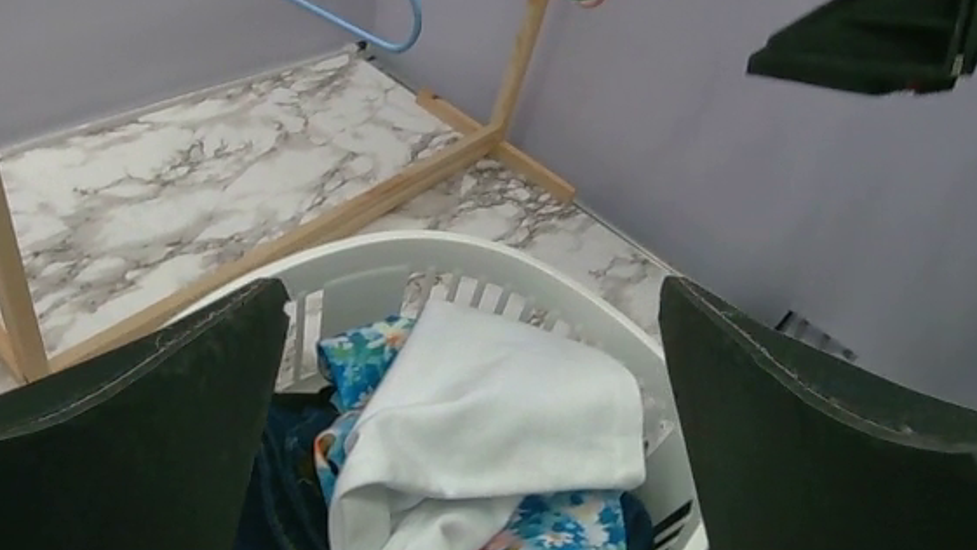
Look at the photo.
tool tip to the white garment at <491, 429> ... 28 centimetres
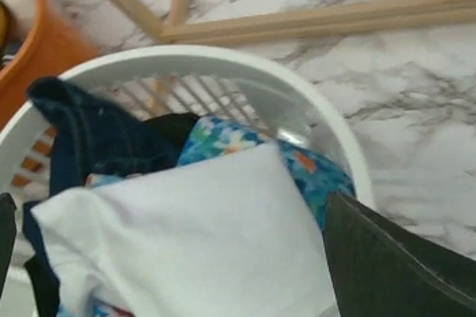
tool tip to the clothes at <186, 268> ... 24 centimetres
